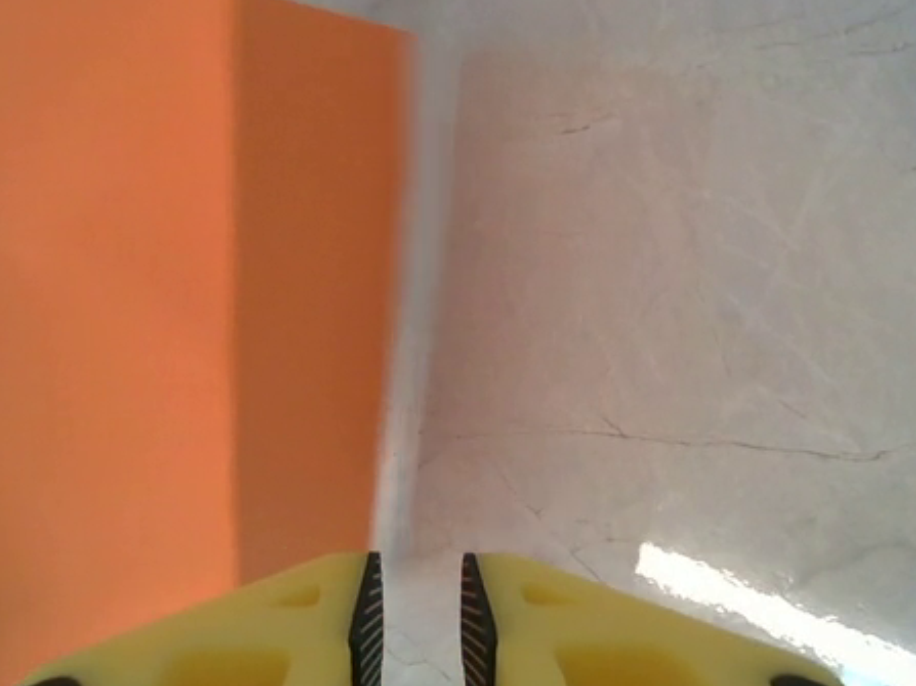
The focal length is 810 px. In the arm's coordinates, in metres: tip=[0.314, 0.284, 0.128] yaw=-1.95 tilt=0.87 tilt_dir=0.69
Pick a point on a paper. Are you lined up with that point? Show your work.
Paper: at (70, 267)
Where the gripper would land, going straight down: (810, 417)
Offset right in the image ≈ -0.096 m
Offset up in the image ≈ 0.035 m
Image right, in the arm's axes = (cos(yaw), sin(yaw)) = (cos(-1.95), sin(-1.95)) = (-0.370, -0.929)
Image up, in the arm's axes = (-sin(yaw), cos(yaw)) = (0.929, -0.370)
Move = offset right × image right + offset up × image up = -0.096 × (-0.370, -0.929) + 0.035 × (0.929, -0.370) = (0.068, 0.076) m
New position = tip + move = (0.314, 0.284) + (0.068, 0.076) = (0.382, 0.360) m
Length of the move = √(0.068² + 0.076²) = 0.102 m
Lined up (within 0.02 m)? 0.102 ≥ 0.02, so no
